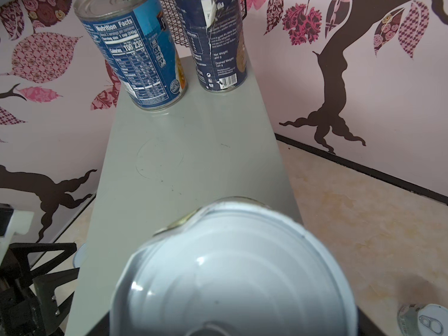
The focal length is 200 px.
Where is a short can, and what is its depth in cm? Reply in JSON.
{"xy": [127, 27], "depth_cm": 19.7}
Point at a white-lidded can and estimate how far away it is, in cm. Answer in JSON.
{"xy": [432, 329], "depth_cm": 34.7}
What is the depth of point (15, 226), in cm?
24.0
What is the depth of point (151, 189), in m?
0.217
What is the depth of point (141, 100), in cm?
26.5
